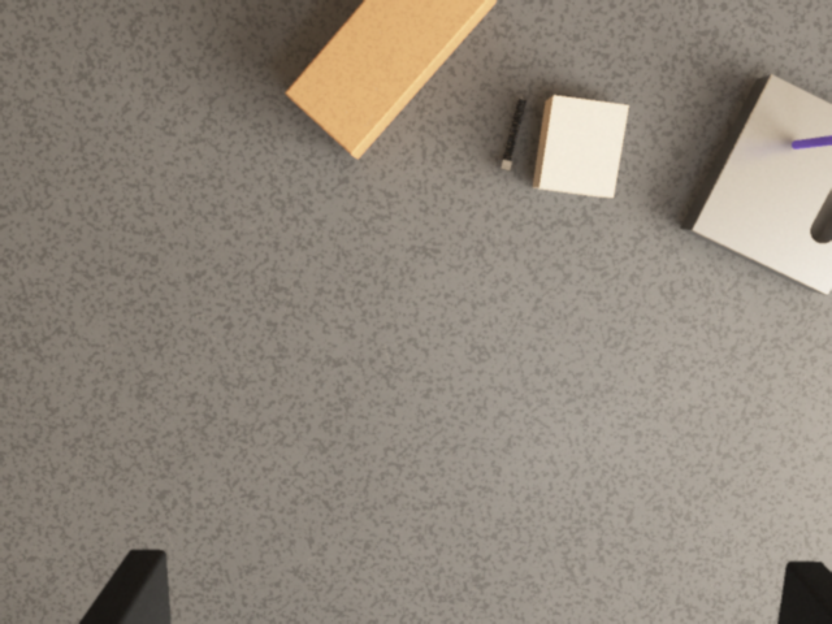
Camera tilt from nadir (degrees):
9
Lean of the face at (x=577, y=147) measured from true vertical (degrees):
90
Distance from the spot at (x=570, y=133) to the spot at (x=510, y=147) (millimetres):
31
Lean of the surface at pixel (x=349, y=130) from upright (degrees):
90
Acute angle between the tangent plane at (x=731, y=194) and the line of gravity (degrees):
90
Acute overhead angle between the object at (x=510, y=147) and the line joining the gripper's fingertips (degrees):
77
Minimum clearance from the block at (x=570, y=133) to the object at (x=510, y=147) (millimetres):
10
